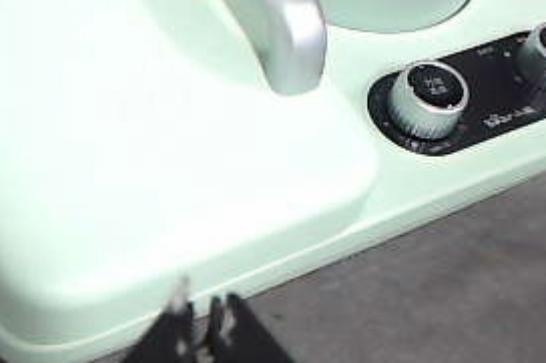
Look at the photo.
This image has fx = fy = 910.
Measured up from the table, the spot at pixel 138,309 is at 7 centimetres.
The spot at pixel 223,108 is 9 centimetres above the table.
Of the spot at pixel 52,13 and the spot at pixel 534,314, the spot at pixel 52,13 is higher.
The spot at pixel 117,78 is 9 centimetres above the table.
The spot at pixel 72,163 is 9 centimetres above the table.
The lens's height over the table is 37 centimetres.
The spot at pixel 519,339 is 0 centimetres above the table.
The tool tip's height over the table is 26 centimetres.
